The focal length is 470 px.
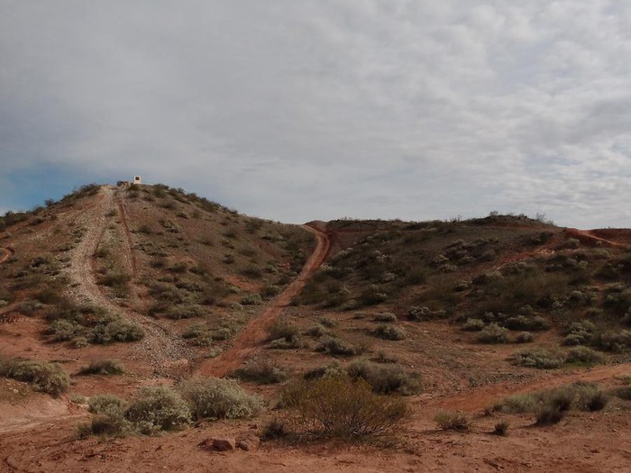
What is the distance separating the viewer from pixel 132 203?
45.0m

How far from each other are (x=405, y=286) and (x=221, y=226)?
78.4 ft

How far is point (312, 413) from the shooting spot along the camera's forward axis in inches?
303

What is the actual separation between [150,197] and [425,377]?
40164 mm

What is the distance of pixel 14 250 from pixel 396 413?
3197cm

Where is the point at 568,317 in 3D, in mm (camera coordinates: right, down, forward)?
(10821, 3472, 19953)

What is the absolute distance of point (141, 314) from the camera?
23.3 metres

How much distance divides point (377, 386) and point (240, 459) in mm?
6329

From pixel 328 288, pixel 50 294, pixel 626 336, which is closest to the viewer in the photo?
pixel 626 336

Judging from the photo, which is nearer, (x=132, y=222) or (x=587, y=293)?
(x=587, y=293)

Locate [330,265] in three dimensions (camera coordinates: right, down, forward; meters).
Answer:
(1.25, 2.42, 39.19)

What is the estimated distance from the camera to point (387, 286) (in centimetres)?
2950

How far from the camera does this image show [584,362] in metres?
14.9

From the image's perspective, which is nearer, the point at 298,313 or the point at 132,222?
the point at 298,313

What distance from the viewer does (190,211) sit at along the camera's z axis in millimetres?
47656

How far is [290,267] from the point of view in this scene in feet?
134

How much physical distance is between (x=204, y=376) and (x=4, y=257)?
23.2 meters

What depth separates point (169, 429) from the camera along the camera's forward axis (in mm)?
8305

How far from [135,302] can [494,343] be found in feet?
59.5

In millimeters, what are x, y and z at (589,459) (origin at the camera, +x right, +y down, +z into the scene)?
(4091, 3330, 6973)

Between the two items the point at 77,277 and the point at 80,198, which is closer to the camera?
the point at 77,277

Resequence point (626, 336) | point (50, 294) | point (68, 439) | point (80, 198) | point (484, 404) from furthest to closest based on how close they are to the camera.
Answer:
point (80, 198) > point (50, 294) > point (626, 336) > point (484, 404) > point (68, 439)

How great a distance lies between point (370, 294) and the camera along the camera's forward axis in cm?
2788
